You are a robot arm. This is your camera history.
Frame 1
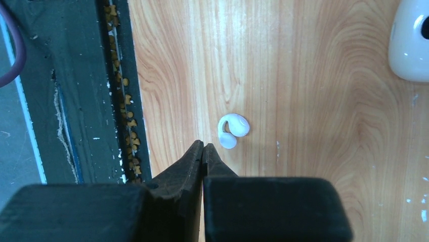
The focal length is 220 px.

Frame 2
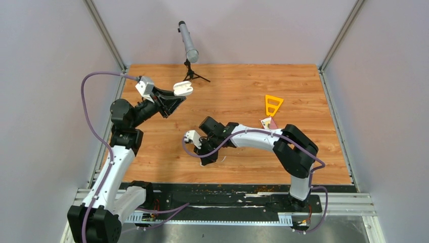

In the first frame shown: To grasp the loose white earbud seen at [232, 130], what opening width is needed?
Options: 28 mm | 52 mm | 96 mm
28 mm
